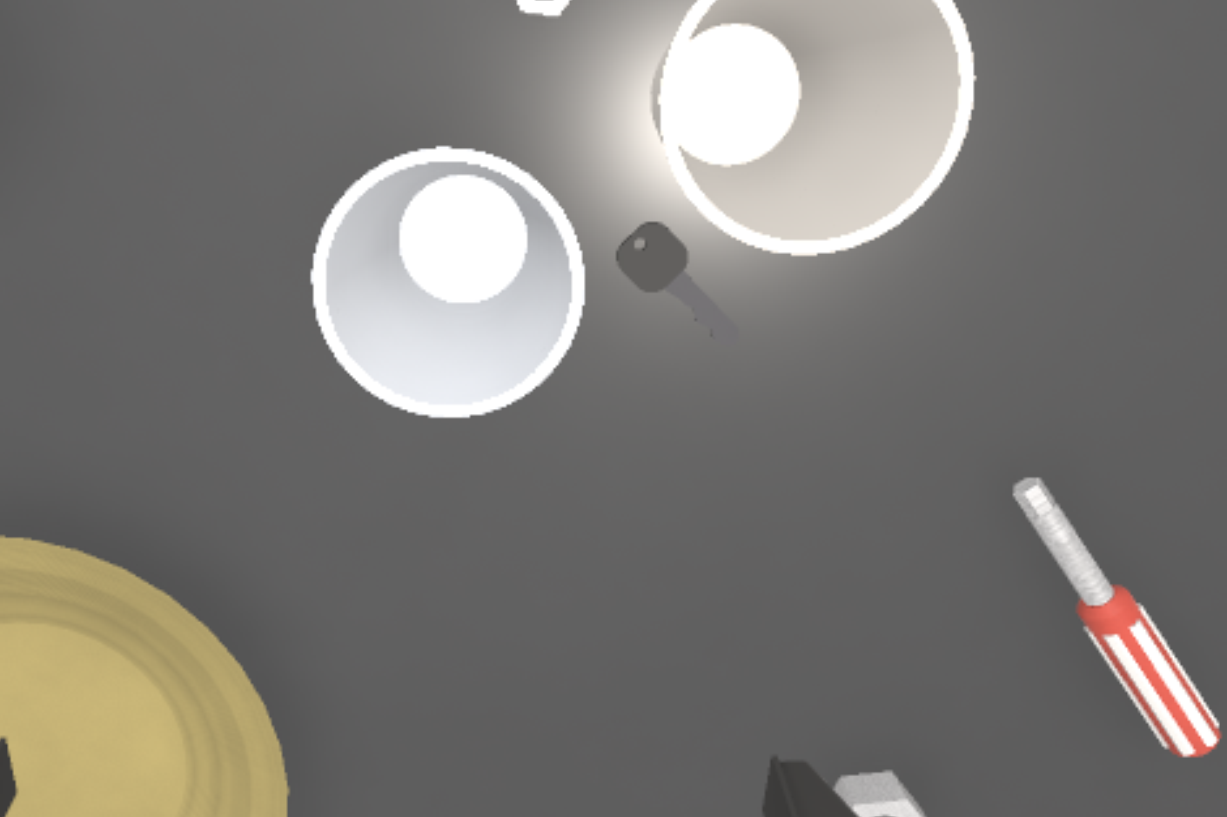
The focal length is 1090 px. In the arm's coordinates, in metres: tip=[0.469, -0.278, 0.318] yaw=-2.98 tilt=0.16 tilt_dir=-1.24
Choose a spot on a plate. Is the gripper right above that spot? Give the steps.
Plate: pixel (24, 669)
Spot straight below the gripper: (466, 343)
Error right in the image ≈ -0.159 m
Error up in the image ≈ -0.127 m
Image right, in the arm's axes = (cos(yaw), sin(yaw)) = (cos(-2.98), sin(-2.98)) = (-0.987, -0.161)
Image up, in the arm's axes = (-sin(yaw), cos(yaw)) = (0.161, -0.987)
Move = error right × image right + error up × image up = -0.159 × (-0.987, -0.161) + (-0.127) × (0.161, -0.987) = (0.136, 0.151) m
Target = tip + move = (0.469, -0.278) + (0.136, 0.151) = (0.605, -0.127) m
Distance to move = √(0.136² + 0.151²) = 0.203 m
Lined up (within 0.02 m)? 0.203 ≥ 0.02, so no
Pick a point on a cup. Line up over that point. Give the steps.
Cup: pixel (447, 283)
Spot straight below the gripper: (466, 343)
Error right in the image ≈ -0.006 m
Error up in the image ≈ 0.020 m
Image right, in the arm's axes = (cos(yaw), sin(yaw)) = (cos(-2.98), sin(-2.98)) = (-0.987, -0.161)
Image up, in the arm's axes = (-sin(yaw), cos(yaw)) = (0.161, -0.987)
Move = error right × image right + error up × image up = -0.006 × (-0.987, -0.161) + 0.020 × (0.161, -0.987) = (0.009, -0.019) m
Target = tip + move = (0.469, -0.278) + (0.009, -0.019) = (0.478, -0.297) m
Distance to move = √(0.009² + (-0.019)²) = 0.021 m
Lined up to begin with (within 0.02 m)? 0.021 ≥ 0.02, so no
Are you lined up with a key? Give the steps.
Key: pixel (672, 277)
Spot straight below the gripper: (466, 343)
Error right in the image ≈ 0.066 m
Error up in the image ≈ 0.025 m
Image right, in the arm's axes = (cos(yaw), sin(yaw)) = (cos(-2.98), sin(-2.98)) = (-0.987, -0.161)
Image up, in the arm's axes = (-sin(yaw), cos(yaw)) = (0.161, -0.987)
Move = error right × image right + error up × image up = 0.066 × (-0.987, -0.161) + 0.025 × (0.161, -0.987) = (-0.061, -0.035) m
Target = tip + move = (0.469, -0.278) + (-0.061, -0.035) = (0.408, -0.313) m
Distance to move = √((-0.061)² + (-0.035)²) = 0.070 m
Lined up (within 0.02 m)? 0.070 ≥ 0.02, so no
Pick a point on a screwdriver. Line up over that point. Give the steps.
Screwdriver: pixel (1123, 635)
Spot straight below the gripper: (466, 343)
Error right in the image ≈ 0.223 m
Error up in the image ≈ -0.089 m
Image right, in the arm's axes = (cos(yaw), sin(yaw)) = (cos(-2.98), sin(-2.98)) = (-0.987, -0.161)
Image up, in the arm's axes = (-sin(yaw), cos(yaw)) = (0.161, -0.987)
Move = error right × image right + error up × image up = 0.223 × (-0.987, -0.161) + (-0.089) × (0.161, -0.987) = (-0.234, 0.052) m
Target = tip + move = (0.469, -0.278) + (-0.234, 0.052) = (0.235, -0.226) m
Distance to move = √((-0.234)² + 0.052²) = 0.240 m
Lined up to begin with (within 0.02 m)? 0.240 ≥ 0.02, so no
